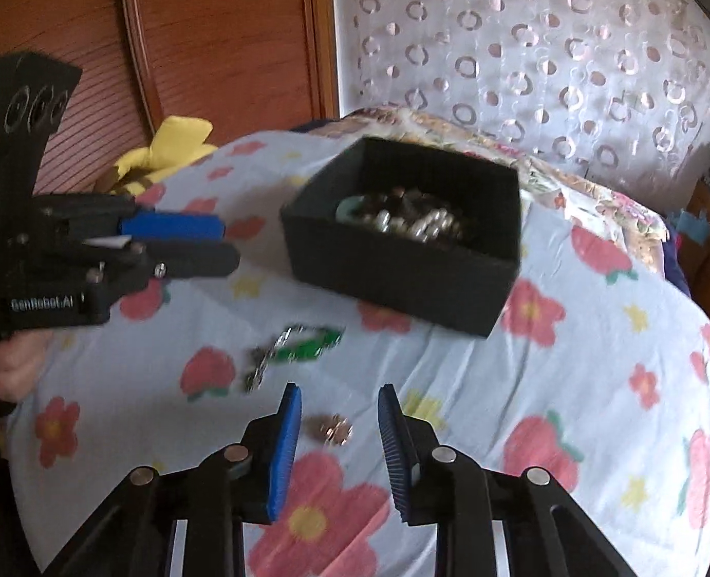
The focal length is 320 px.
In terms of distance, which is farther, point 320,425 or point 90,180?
point 90,180

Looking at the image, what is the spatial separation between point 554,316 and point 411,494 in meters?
0.172

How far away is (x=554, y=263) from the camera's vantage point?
0.220m

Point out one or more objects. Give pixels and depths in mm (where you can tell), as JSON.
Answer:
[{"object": "yellow plush", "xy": [166, 149], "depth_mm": 548}, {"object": "wooden headboard", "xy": [218, 46]}]

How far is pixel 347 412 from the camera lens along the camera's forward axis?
0.146 meters

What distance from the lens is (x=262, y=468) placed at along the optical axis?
68mm

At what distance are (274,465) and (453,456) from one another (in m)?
0.047

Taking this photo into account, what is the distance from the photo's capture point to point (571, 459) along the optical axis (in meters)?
0.119

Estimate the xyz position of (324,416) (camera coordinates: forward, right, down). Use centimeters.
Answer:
(14.4, -1.5, 6.2)

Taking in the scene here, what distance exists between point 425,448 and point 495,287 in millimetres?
92

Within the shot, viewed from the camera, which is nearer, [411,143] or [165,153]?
[411,143]

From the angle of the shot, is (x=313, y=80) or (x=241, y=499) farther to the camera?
(x=313, y=80)

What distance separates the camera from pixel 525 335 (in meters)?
0.174

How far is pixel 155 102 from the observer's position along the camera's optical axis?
2.013 feet

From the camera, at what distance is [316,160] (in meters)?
0.342

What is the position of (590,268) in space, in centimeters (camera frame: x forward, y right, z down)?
(21.6, 20.2, -2.2)

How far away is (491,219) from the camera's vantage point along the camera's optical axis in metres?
0.223

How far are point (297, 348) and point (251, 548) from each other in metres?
0.109
